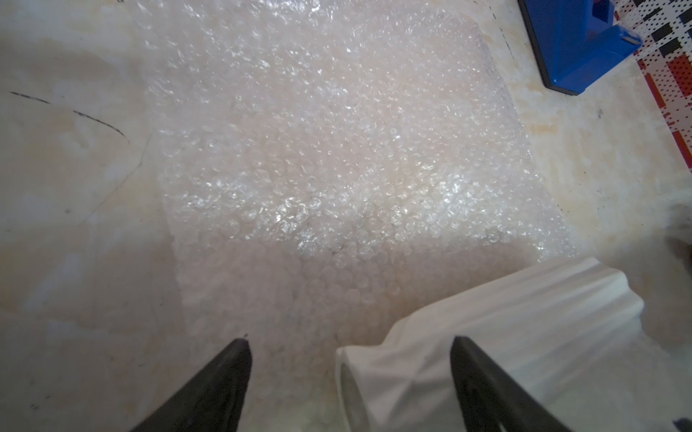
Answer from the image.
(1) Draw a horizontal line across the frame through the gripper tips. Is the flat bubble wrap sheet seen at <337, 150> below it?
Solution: no
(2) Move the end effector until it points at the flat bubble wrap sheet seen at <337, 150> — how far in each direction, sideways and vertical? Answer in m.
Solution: 0.008 to the left; 0.049 up
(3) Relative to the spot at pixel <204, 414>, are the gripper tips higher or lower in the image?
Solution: higher
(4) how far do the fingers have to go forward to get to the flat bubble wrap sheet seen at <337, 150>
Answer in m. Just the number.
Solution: 0.104
